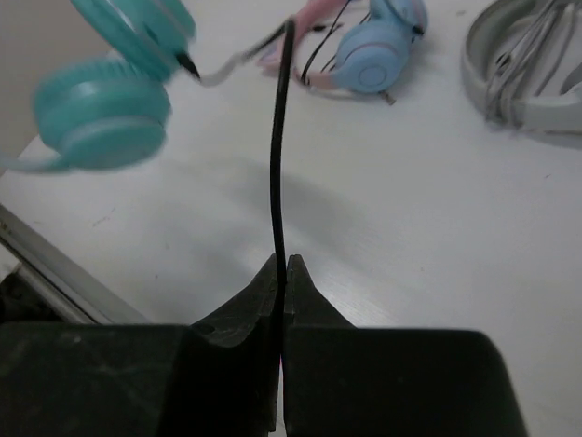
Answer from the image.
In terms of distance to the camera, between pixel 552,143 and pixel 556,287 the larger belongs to pixel 552,143.
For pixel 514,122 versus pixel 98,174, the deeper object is pixel 98,174.
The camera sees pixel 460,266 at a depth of 14 in.
